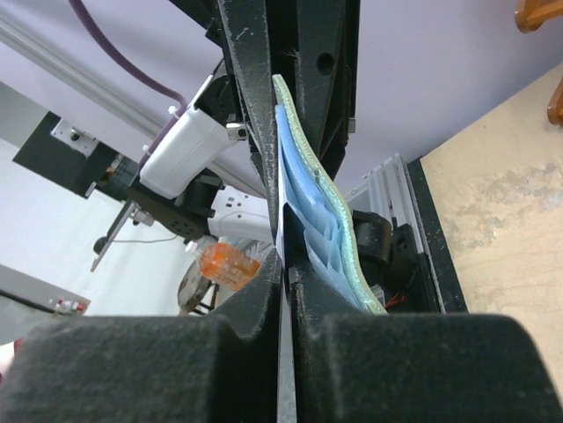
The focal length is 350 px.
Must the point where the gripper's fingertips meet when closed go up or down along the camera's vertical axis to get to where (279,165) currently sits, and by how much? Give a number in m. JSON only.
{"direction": "up", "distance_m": 0.035}

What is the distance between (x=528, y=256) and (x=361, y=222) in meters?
0.213

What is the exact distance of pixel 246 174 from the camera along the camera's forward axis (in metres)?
0.815

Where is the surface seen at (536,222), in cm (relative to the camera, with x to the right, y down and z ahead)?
(32.5, 0.8, 44.5)

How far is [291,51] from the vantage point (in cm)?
16.1

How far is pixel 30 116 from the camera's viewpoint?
2.815 metres

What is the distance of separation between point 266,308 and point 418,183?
640mm

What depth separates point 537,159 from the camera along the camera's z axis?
48.9 cm

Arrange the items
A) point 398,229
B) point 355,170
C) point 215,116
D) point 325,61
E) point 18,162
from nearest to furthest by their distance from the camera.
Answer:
point 325,61, point 215,116, point 398,229, point 355,170, point 18,162

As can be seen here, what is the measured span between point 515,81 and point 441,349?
0.727 meters

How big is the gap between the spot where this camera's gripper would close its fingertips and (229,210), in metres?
0.347

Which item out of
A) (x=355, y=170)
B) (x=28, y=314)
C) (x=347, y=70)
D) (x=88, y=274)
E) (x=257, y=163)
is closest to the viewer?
(x=347, y=70)

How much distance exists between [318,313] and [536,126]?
0.596 m

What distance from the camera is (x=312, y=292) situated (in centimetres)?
9.4

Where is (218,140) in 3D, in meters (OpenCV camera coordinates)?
(-0.069, -0.076, 0.346)

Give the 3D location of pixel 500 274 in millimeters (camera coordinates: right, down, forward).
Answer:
(280, 77, 449)

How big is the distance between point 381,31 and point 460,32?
0.127 meters

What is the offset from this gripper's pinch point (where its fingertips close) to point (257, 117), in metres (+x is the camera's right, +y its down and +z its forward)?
(-0.013, -0.061, 0.008)

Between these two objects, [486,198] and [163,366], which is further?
[486,198]

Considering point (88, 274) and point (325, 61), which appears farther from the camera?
point (88, 274)

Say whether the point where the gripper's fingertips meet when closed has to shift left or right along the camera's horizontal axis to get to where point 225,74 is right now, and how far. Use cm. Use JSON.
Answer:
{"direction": "left", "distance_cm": 4.9}

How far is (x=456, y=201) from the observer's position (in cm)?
56.7

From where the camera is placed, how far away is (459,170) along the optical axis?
59.6 cm

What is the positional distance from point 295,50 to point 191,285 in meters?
1.791

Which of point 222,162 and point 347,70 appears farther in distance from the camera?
point 222,162

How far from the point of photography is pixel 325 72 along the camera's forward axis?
15.8 centimetres

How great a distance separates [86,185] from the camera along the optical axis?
1.122m
